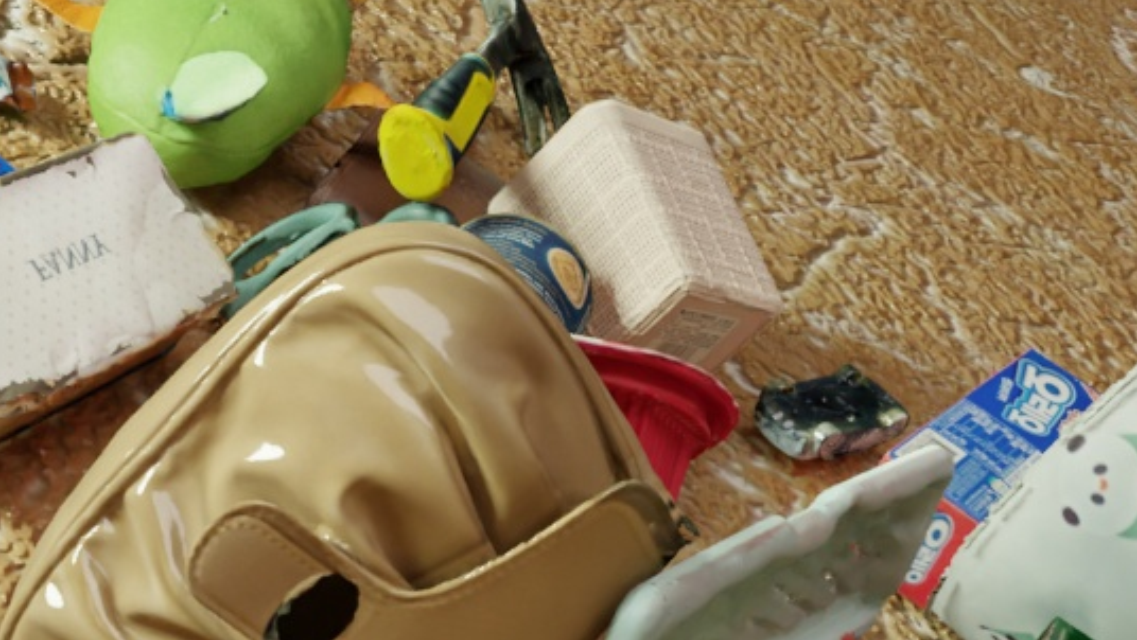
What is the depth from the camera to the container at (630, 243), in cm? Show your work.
Opposite edges: (557, 130), (739, 349)
Actual size across the line of sight ~ 13.6 cm
Apparent size = sqrt((739 - 557)**2 + (349 - 130)**2) = 285 px
Focal length ~ 1950 px
Depth = focal length * actual size / apparent size = 1950 * 13.6 / 285 = 93.1 cm
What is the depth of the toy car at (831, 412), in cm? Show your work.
Opposite edges: (761, 437), (900, 402)
Actual size across the line of sight ~ 7.0 cm
Apparent size = sqrt((900 - 761)**2 + (437 - 402)**2) = 143 px
Depth = focal length * actual size / apparent size = 1950 * 7.0 / 143 = 95.5 cm
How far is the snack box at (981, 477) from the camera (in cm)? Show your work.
Opposite edges: (1076, 378), (899, 592)
Actual size across the line of sight ~ 13.5 cm
Apparent size = sqrt((1076 - 899)**2 + (592 - 378)**2) = 278 px
Depth = focal length * actual size / apparent size = 1950 * 13.5 / 278 = 94.7 cm
